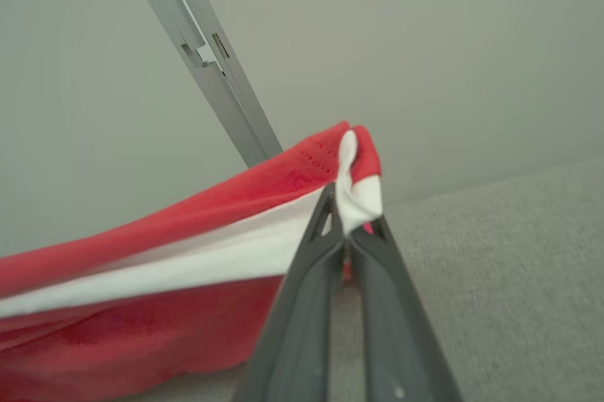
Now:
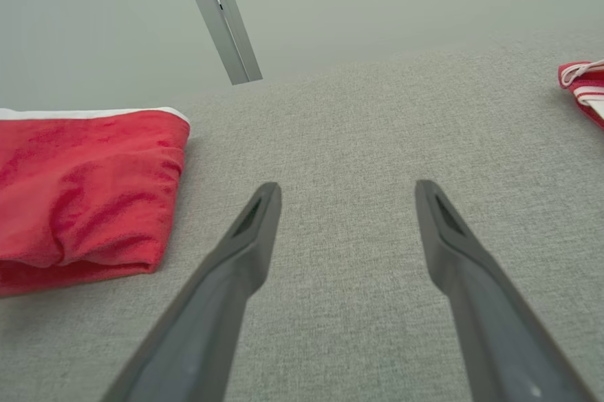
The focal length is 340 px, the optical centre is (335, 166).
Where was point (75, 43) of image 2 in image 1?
[75, 155]
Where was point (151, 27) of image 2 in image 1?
[156, 132]
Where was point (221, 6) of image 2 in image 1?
[237, 100]
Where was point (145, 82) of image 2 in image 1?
[158, 191]
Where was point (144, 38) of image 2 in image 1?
[151, 143]
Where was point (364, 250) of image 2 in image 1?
out of view
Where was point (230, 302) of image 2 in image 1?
on the gripper
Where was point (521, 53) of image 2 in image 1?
out of view
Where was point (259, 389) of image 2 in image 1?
out of view
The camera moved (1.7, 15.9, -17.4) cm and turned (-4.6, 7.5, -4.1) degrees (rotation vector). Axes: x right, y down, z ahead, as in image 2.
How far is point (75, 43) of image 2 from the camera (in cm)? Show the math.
Same point in image 1: (75, 155)
Lens distortion: too large to triangulate
Estimated depth: about 69.8 cm
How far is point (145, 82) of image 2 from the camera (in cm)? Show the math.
Same point in image 1: (158, 191)
Lens distortion: small
With the camera's turn undone = (158, 191) rotated by (4.6, -7.5, 4.1) degrees = (97, 149)
Parallax in y = 149 - 82 = 67 px
Pixels from centre = 149 - 166 = -17 px
Depth = (focal length * move down - pixels from centre * move ahead) / parallax = (340 * 15.9 - (-17) * (-17.4)) / 67 = (5406 - 295.8) / 67 = 5110.2 / 67 = 76.3 cm
